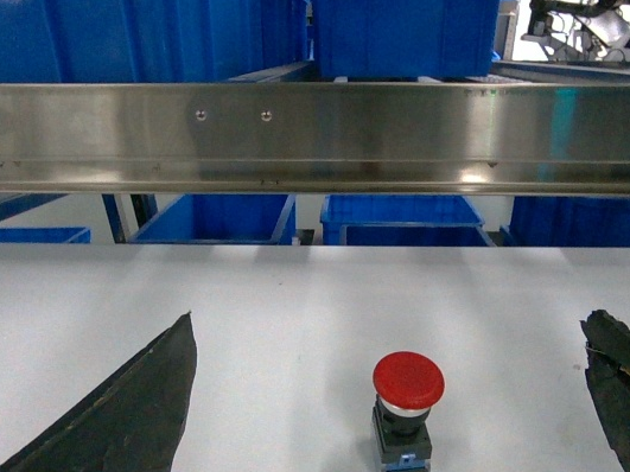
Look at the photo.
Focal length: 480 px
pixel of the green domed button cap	no green domed button cap in this image
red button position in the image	(407, 415)
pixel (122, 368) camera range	0.085 m
